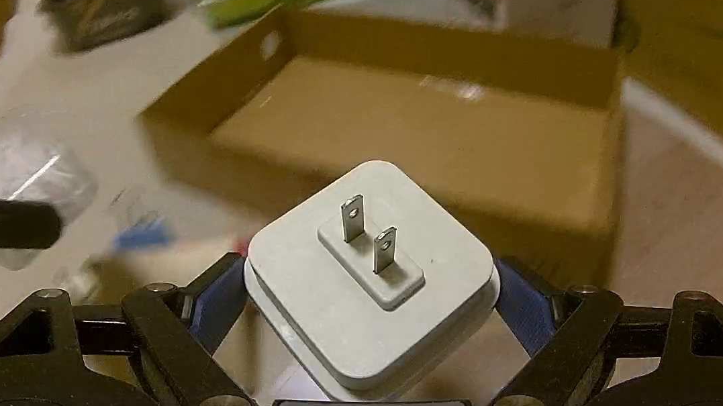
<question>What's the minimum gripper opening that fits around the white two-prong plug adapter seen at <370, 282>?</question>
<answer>About 5.2 cm.</answer>
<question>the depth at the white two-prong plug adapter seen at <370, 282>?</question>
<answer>About 11.1 cm.</answer>
